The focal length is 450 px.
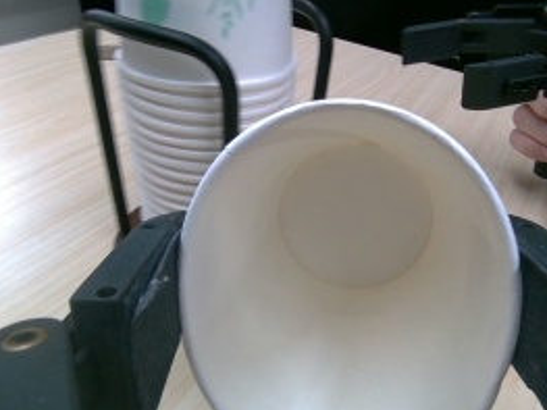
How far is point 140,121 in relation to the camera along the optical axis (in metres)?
0.18

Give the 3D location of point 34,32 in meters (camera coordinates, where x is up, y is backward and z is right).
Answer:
(0.614, -1.636, -0.849)

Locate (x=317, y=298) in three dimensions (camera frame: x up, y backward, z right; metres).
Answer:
(-0.024, -0.115, 0.011)

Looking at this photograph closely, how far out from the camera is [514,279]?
7.4 centimetres

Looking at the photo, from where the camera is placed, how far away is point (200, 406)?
7.09 inches

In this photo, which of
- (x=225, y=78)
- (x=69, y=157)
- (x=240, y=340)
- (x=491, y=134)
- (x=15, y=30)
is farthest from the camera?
(x=15, y=30)

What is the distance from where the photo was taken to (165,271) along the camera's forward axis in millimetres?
80

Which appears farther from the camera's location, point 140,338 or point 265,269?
point 265,269

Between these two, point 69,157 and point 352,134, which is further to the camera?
point 69,157

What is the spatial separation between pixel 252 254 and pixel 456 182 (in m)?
0.05

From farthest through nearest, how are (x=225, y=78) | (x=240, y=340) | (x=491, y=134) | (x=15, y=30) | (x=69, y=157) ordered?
(x=15, y=30) > (x=491, y=134) > (x=69, y=157) > (x=225, y=78) > (x=240, y=340)

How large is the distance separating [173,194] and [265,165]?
10.3 cm

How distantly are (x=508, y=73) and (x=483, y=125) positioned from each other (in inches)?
8.50

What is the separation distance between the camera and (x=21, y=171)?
0.988 ft

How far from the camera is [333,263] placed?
0.12 metres

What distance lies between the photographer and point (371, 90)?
465 mm

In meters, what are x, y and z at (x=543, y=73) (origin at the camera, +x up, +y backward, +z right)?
(0.066, -0.221, 0.136)

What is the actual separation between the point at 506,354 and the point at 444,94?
44.5cm

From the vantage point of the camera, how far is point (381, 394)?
8.9cm

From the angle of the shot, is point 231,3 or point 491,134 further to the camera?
point 491,134

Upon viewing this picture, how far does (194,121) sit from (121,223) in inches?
3.32

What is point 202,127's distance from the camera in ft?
0.56
